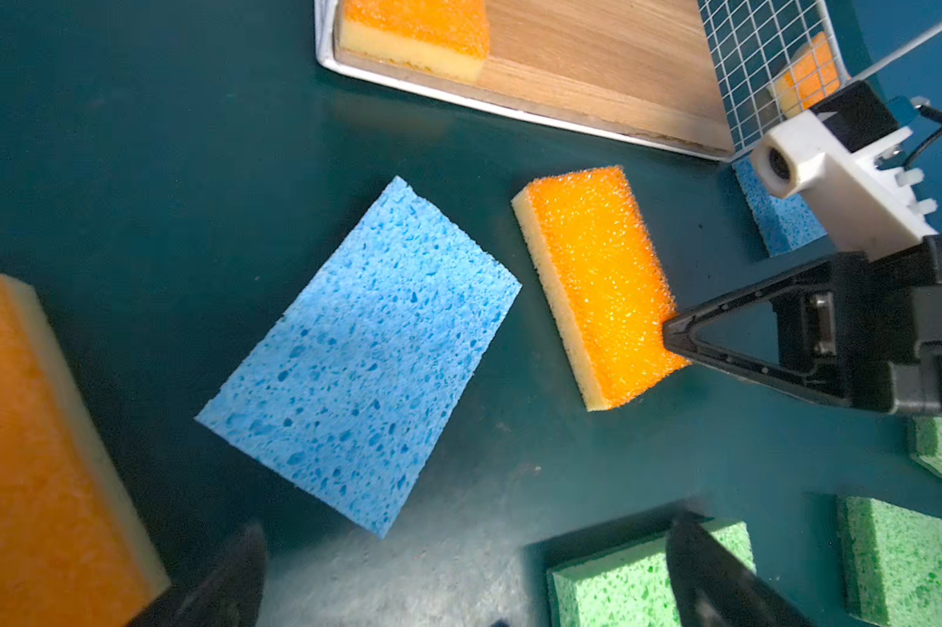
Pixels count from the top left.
To bring the blue sponge at pixel (337, 402) to the green sponge at pixel (904, 556), is the motion to the right or to the left in the image? right
Considering only up and down in the image, which one takes the gripper away from the green sponge at pixel (904, 556)? up
If the gripper picked up the green sponge at pixel (904, 556), would it bring it closer to the camera or farther from the camera to place it at the blue sponge at pixel (337, 402)? closer
To get to the blue sponge at pixel (337, 402), does the green sponge at pixel (904, 556) need to travel up or down in the frame? up
